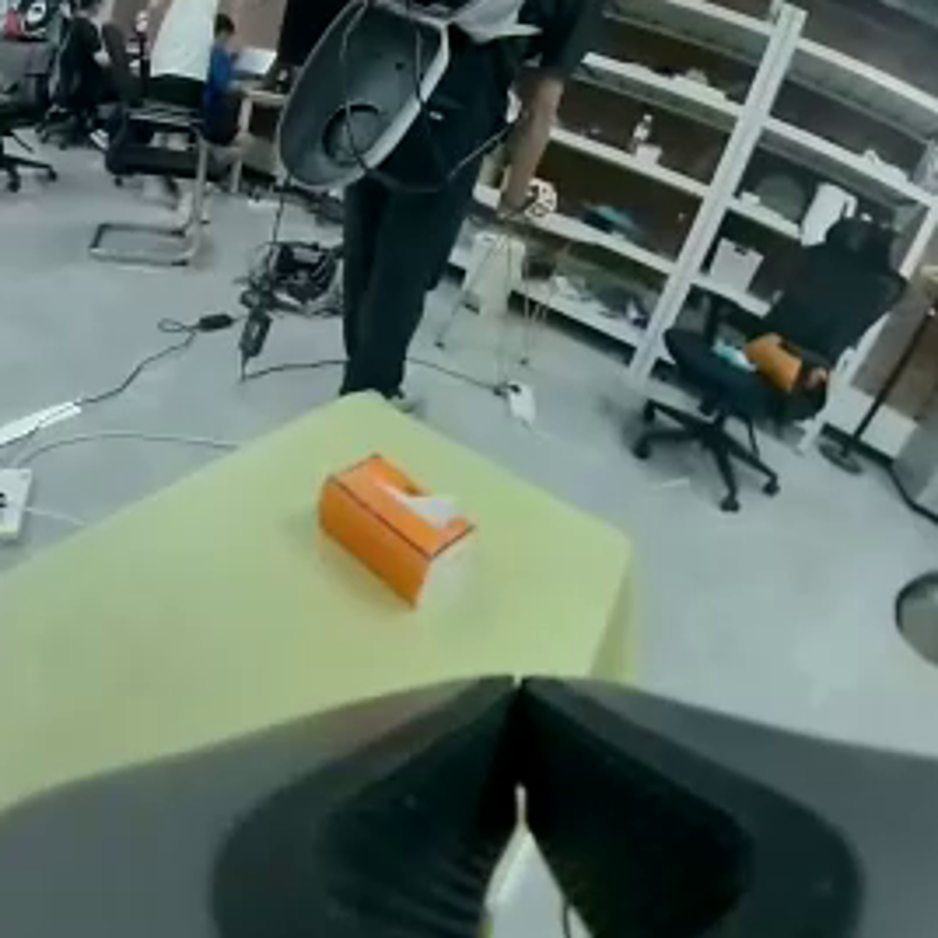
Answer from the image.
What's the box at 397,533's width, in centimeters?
I'd say 9.6 centimeters.

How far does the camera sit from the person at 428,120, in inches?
Roughly 43.1 inches from the viewpoint.

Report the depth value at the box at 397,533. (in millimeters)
Looks like 503 millimeters.

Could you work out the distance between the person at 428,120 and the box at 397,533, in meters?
Looks like 0.987 meters.

